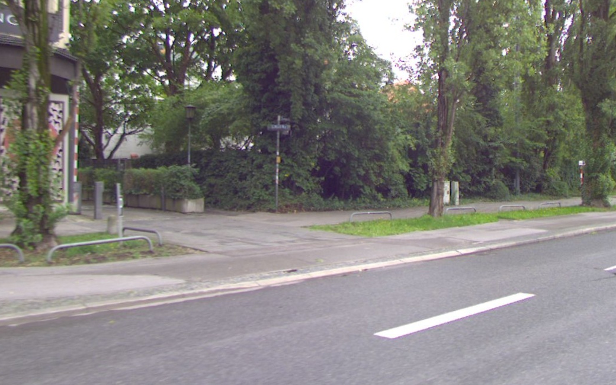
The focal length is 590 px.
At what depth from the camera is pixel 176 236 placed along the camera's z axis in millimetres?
13900

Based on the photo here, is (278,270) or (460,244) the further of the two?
(460,244)

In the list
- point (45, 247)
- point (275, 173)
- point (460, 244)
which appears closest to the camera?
point (45, 247)

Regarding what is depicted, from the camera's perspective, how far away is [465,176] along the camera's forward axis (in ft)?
96.4

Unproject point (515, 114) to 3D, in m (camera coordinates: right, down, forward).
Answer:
(11.49, -4.17, 32.33)

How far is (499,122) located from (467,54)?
13061 mm

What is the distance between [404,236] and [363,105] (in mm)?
8345

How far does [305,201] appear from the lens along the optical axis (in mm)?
22274

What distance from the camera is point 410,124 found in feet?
97.7

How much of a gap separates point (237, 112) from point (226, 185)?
9.29 ft

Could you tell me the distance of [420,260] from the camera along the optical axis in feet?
37.3

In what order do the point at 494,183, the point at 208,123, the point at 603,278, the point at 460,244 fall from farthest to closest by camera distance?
the point at 494,183
the point at 208,123
the point at 460,244
the point at 603,278

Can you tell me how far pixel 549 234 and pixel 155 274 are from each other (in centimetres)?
1089

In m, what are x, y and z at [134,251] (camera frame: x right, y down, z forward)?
(-3.23, 1.05, 11.02)

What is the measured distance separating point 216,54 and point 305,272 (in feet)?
86.6

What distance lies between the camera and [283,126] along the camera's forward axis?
21016mm

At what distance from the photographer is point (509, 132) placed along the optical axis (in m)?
34.5

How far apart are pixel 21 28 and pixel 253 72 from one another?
40.4 ft

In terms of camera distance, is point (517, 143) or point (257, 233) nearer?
point (257, 233)

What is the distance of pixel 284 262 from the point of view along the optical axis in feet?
33.8

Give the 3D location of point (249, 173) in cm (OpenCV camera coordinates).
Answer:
(-224, -69, 2255)

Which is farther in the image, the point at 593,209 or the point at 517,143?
the point at 517,143

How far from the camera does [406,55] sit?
16485 millimetres
